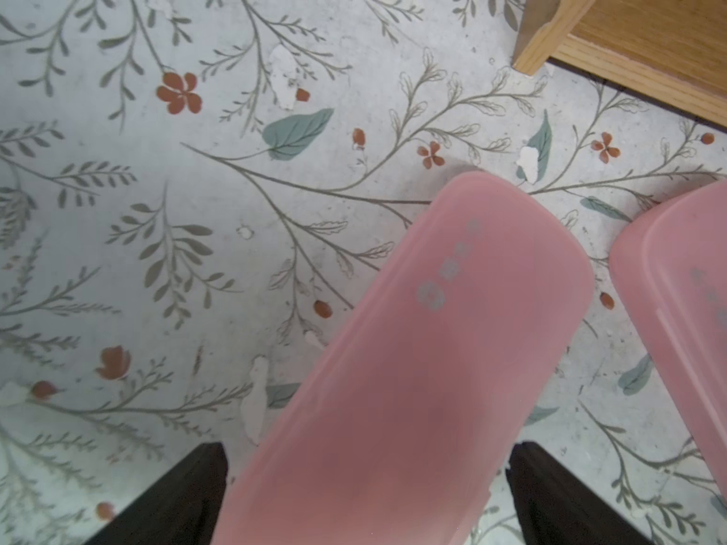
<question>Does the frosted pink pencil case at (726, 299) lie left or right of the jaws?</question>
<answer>right</answer>
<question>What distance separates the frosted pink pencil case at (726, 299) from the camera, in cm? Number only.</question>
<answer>14.2</answer>
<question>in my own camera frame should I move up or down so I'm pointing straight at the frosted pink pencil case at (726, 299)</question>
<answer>up</answer>
